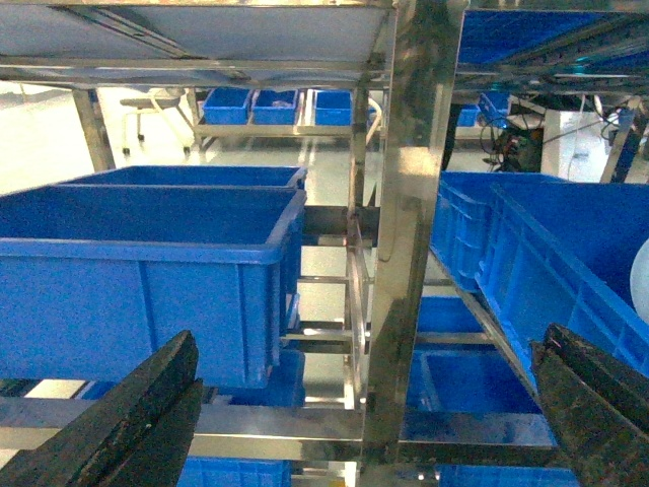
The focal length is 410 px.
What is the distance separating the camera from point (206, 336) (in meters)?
0.431

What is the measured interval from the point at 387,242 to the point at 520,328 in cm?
30.7

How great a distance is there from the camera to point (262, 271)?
1.335ft

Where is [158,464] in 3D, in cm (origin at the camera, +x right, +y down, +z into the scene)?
(-3.4, 4.1, 7.9)

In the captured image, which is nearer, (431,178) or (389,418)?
(431,178)

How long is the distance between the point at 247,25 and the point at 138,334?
0.322 meters

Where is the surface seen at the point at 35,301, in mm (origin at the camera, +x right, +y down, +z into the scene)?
(-313, 52, 426)

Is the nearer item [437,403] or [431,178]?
[431,178]

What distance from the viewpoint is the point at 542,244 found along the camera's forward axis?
454mm

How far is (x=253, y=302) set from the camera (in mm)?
420

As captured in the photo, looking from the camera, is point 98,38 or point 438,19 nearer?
point 438,19

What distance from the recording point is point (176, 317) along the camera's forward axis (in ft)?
1.392

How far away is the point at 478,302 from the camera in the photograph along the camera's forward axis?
711mm

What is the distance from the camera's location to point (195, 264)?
40.1 centimetres

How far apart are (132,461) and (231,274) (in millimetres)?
338

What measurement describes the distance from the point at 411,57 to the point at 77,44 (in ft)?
1.127

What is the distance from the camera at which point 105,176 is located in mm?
925

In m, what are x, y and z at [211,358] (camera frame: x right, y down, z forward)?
(-0.132, 0.114, 0.440)

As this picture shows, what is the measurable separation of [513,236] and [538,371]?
0.478 m

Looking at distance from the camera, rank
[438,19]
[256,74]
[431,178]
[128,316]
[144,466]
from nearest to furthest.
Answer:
[144,466] < [438,19] < [431,178] < [128,316] < [256,74]

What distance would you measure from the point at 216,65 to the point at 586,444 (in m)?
0.512

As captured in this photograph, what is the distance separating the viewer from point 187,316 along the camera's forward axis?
424mm

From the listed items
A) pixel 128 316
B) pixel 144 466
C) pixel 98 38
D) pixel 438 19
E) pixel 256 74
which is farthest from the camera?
pixel 256 74
